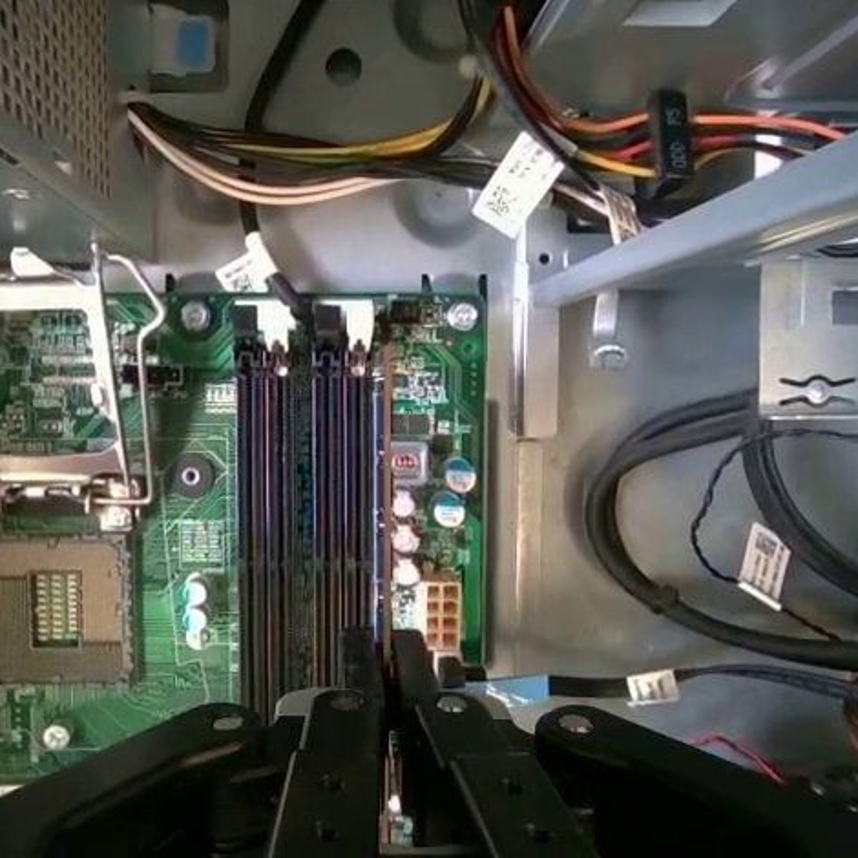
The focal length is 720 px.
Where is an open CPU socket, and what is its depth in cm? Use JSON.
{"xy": [57, 614], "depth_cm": 19.8}
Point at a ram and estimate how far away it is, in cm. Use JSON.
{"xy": [384, 510], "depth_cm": 18.8}
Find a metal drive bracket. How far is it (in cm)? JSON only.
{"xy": [773, 203], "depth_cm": 9.1}
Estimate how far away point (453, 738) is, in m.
0.101
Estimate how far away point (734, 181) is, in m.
0.195
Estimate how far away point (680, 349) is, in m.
0.211
